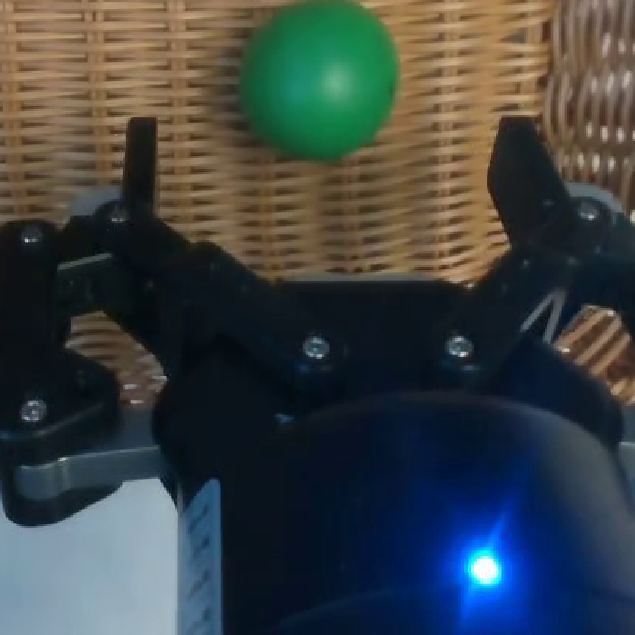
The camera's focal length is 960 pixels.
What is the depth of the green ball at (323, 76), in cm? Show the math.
Physical size ≈ 4.3 cm
Endpoints: (243, 61), (395, 91)
Apparent size = √((395 − 243)² + (91 − 61)²) = 155 px
Distance from the camera = focal length × physical size ÷ apparent size = 960 × 4.3 ÷ 155 = 26.6 cm
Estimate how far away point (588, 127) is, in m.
0.29
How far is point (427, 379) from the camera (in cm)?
13.3
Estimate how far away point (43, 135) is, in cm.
29.1
